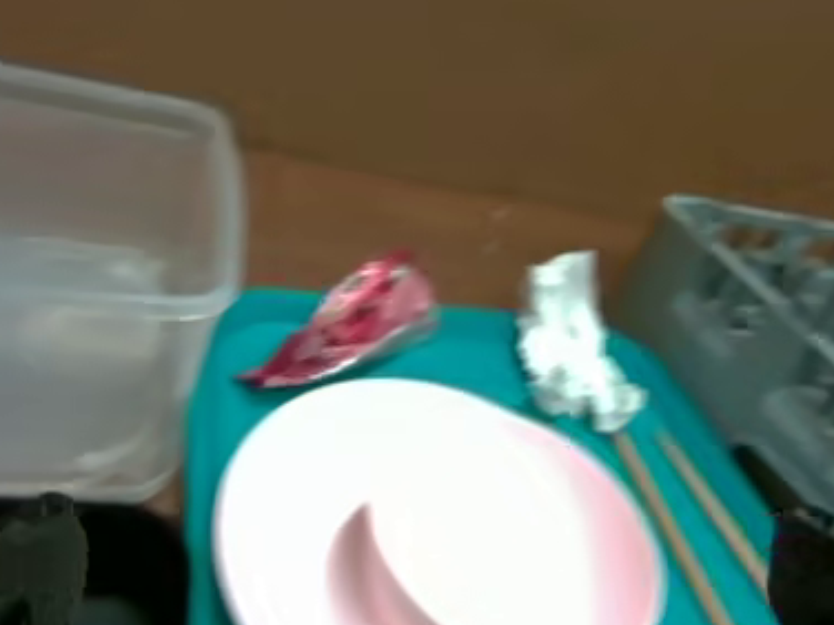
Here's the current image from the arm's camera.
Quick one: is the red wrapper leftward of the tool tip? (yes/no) yes
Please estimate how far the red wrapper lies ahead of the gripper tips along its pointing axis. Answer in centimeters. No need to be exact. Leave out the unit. 29
